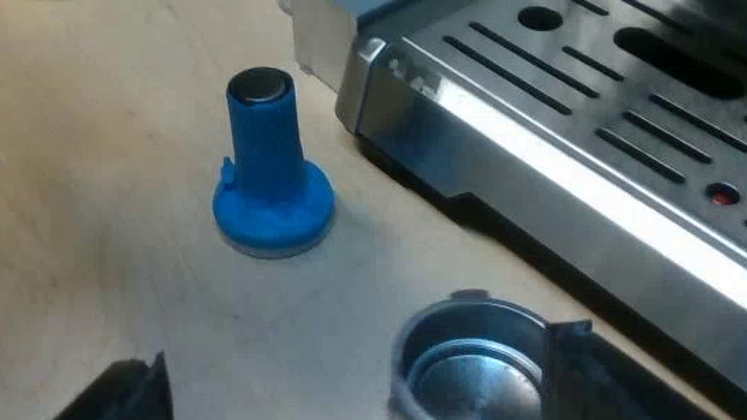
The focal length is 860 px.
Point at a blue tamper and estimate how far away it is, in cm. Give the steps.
Pixel: (273, 201)
Edge pixels: (273, 68), (273, 256)
Size in the image = 256 − 68 = 188 px
Real size ≈ 7.7 cm
Depth = focal length × real size / size in the image = 860 × 7.7 / 188 = 35.2 cm
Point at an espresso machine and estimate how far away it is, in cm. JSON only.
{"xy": [551, 45], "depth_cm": 35.5}
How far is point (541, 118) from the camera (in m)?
0.324
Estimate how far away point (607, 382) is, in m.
0.097
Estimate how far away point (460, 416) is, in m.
0.282
